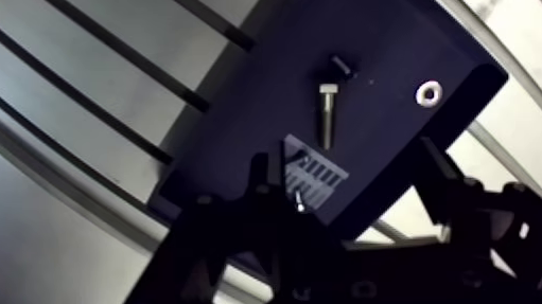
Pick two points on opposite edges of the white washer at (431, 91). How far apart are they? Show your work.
Real size ~ 1.8 cm
Opposite edges: (419, 104), (439, 84)
Apparent size = sqrt((439 - 419)**2 + (104 - 84)**2) = 28 px
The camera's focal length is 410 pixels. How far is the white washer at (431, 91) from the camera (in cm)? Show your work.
Depth = focal length * real size / apparent size = 410 * 1.8 / 28 = 26.4 cm
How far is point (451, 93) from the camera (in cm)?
24.1
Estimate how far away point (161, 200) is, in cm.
25.3
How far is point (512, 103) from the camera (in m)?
0.247
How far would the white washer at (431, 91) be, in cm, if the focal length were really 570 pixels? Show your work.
Depth = focal length * real size / apparent size = 570 * 1.8 / 28 = 36.6 cm
